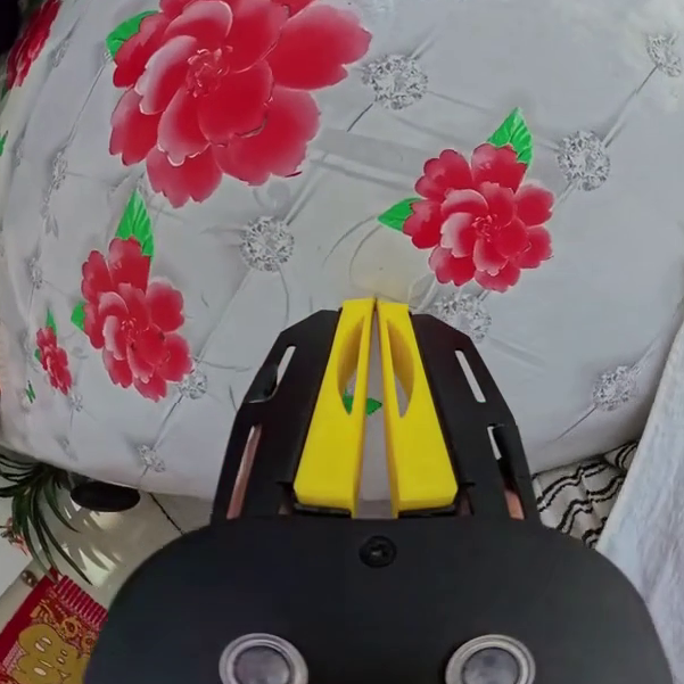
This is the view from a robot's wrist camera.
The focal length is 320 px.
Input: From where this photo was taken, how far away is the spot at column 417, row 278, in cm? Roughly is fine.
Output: 21 cm
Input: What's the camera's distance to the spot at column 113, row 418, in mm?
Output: 348 mm
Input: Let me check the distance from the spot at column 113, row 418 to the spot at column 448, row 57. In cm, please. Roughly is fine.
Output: 50 cm
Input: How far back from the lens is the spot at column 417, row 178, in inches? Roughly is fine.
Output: 7 in
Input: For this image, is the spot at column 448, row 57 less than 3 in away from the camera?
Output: no
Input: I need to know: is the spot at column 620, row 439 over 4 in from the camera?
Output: yes
